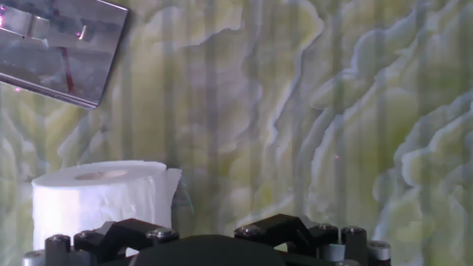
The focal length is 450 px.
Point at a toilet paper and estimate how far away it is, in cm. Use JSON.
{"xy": [92, 194], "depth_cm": 32.6}
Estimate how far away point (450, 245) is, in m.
0.429
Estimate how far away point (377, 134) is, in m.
0.429
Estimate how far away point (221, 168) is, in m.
0.426
